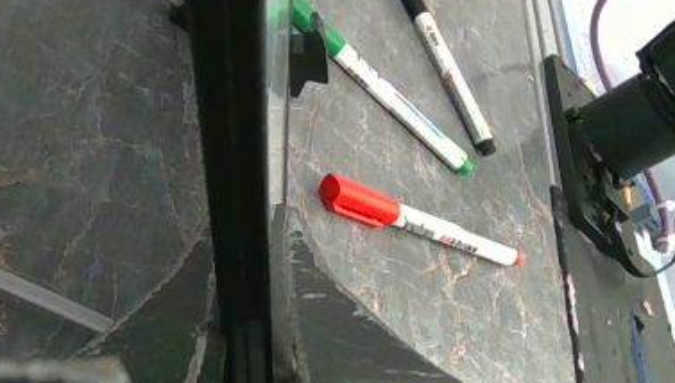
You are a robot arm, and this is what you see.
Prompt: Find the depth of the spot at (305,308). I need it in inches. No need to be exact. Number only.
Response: 4

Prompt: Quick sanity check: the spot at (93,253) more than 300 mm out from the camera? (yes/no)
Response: No.

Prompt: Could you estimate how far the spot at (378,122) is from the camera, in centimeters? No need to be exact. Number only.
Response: 39

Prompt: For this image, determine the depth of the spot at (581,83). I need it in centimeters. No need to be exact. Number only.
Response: 67

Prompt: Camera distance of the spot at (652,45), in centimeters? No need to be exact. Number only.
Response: 54

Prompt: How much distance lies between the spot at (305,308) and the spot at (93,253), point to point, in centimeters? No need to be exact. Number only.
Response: 15

